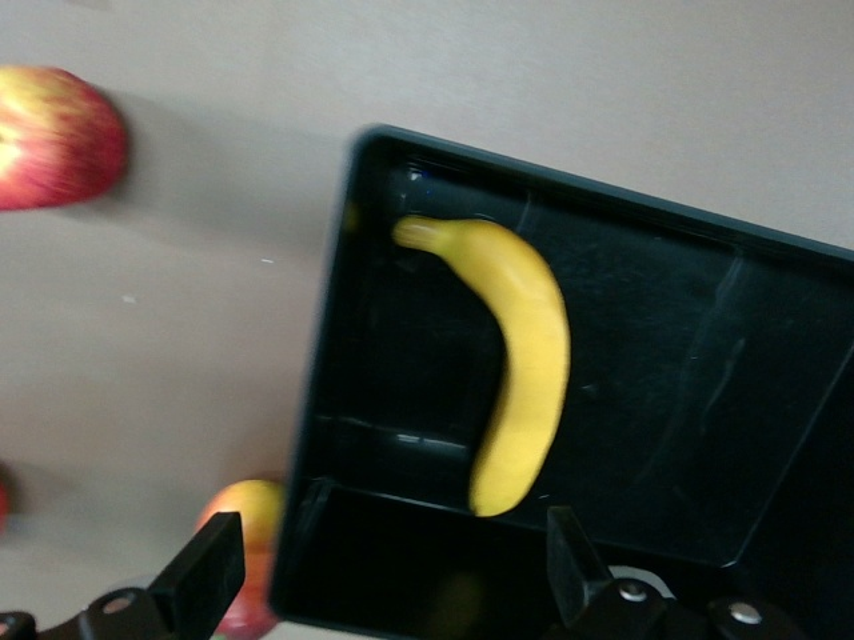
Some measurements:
- how far ahead of the gripper tips is the banana near <490, 259> along its axis
(in centimeters) Number only.
= 10.8
- How far to go forward till I'm level with the apple near <63, 136>? (in centimeters) Number only.
= 7.7
- Give the two-axis move, ignoring depth, that centers the gripper on the banana near <490, 259>. (in centimeters) Number only. Positive means right and down.
= +4.0, -8.7
- Am I, at my fingertips, closer than 10 cm to the box near <701, 456>?
= No
- sideways move needed to align with the apple near <63, 136>? (in centimeters) Number only. Positive means right.
= -15.4
